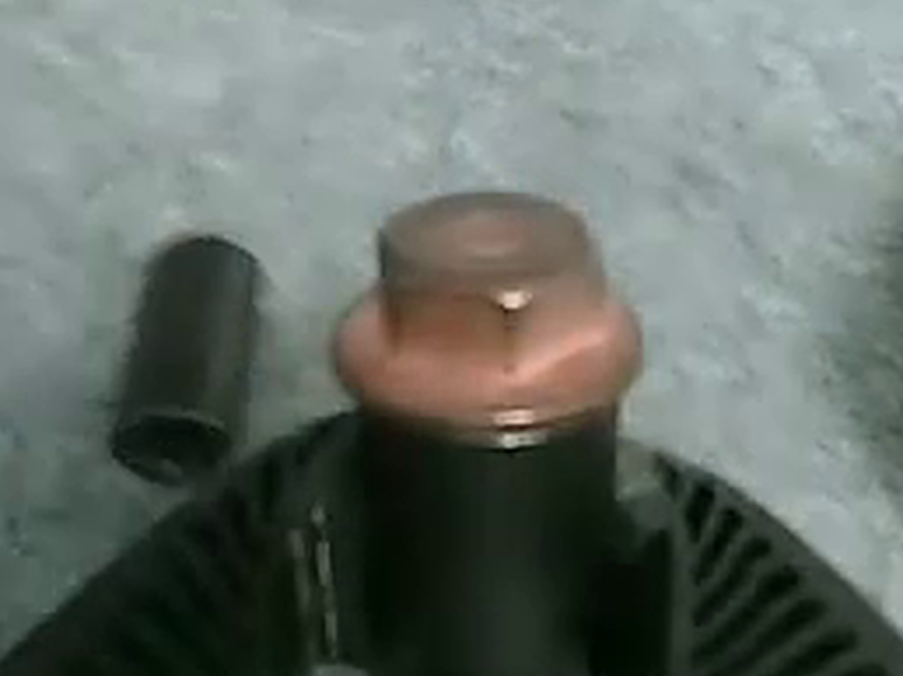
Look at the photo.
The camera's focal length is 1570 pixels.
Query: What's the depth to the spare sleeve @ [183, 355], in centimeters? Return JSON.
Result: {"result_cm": 22.8}
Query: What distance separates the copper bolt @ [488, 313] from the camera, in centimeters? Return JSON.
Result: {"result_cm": 9.5}
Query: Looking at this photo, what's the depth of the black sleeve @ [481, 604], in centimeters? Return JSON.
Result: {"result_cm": 10.3}
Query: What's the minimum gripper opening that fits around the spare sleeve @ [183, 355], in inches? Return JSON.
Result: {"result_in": 0.7}
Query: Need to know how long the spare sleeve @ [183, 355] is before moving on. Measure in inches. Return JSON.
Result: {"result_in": 1.5}
